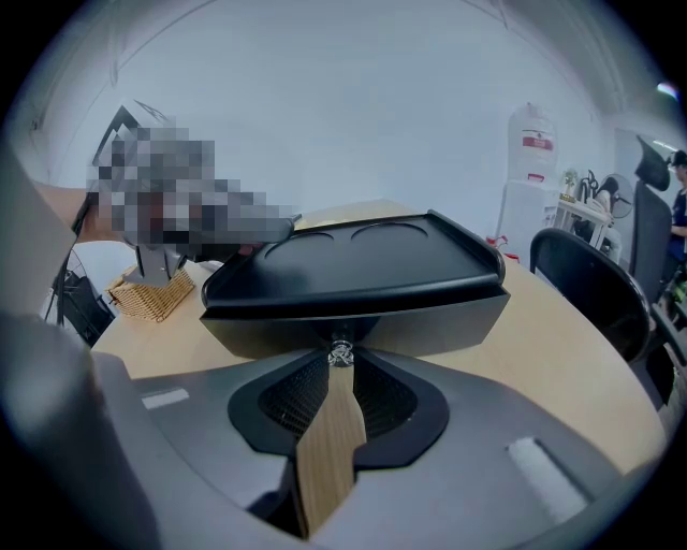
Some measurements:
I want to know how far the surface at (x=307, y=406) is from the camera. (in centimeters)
8.0 cm.

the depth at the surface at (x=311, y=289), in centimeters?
11.1 cm.

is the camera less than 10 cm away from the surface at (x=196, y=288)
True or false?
False.

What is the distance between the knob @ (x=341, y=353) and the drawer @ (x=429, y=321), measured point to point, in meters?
0.066 m.

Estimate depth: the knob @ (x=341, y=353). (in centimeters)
10.4 cm.

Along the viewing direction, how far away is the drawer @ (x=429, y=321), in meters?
0.105 m.

